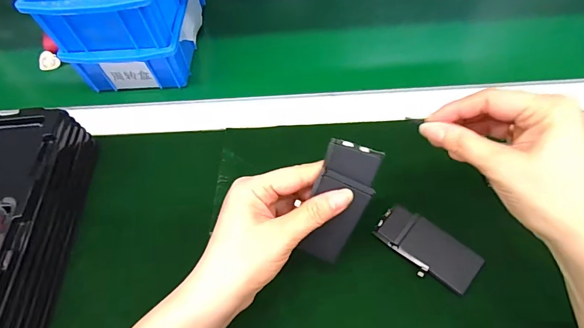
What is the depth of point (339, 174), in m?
0.255
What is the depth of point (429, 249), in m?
0.297
